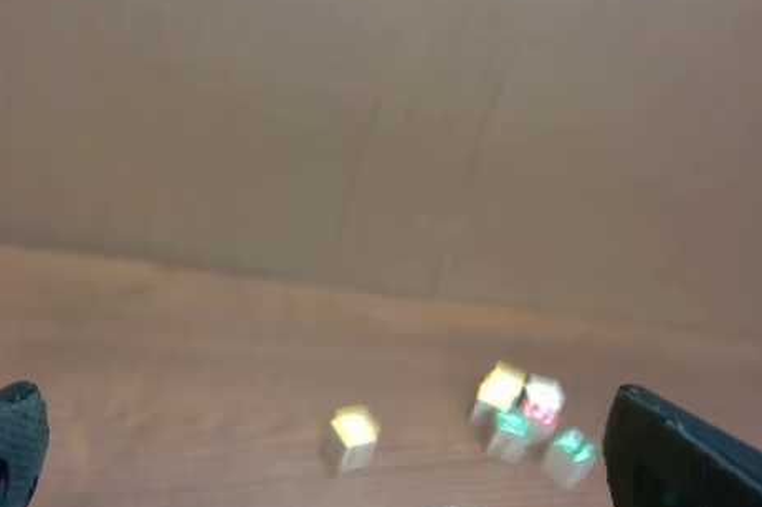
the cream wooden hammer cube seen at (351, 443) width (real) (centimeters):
4
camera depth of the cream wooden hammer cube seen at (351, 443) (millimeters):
424
